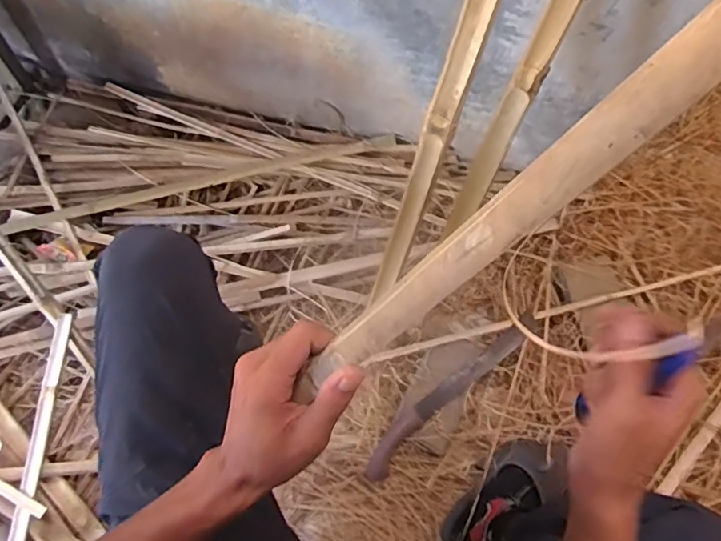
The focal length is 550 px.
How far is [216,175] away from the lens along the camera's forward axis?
3.569 ft

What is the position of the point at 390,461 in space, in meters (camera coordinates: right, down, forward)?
(0.049, 0.321, 0.925)

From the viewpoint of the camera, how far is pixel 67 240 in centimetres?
102.0

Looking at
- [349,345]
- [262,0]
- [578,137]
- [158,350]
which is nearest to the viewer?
[578,137]

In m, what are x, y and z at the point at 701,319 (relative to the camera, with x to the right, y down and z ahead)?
(0.613, 0.089, 0.994)

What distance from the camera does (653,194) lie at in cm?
109.8

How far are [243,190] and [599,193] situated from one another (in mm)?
707

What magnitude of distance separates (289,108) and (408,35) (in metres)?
0.327

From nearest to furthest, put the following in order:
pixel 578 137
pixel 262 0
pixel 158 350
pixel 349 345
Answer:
pixel 578 137
pixel 349 345
pixel 158 350
pixel 262 0

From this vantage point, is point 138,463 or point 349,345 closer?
point 349,345

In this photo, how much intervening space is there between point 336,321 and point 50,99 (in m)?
0.761

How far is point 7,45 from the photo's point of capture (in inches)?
41.30

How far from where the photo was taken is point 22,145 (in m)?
1.072

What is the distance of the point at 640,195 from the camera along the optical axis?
1.092m

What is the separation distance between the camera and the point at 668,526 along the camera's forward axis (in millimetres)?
472

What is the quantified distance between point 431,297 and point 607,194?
3.002ft

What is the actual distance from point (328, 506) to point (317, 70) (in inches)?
29.91

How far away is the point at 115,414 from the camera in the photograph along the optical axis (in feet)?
1.726

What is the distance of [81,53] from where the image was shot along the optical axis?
111.6 centimetres

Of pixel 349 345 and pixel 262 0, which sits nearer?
pixel 349 345

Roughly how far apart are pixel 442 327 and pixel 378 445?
0.268 meters

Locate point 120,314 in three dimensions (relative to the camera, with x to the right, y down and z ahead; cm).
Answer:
(-22.7, 4.1, 51.7)

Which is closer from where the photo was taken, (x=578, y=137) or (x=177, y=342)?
(x=578, y=137)
